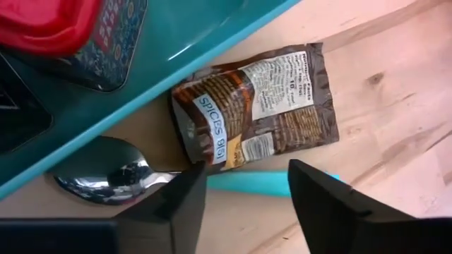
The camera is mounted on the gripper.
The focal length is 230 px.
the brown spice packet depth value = 0.14 meters
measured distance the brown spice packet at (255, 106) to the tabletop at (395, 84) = 0.15 meters
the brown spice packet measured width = 0.06 meters
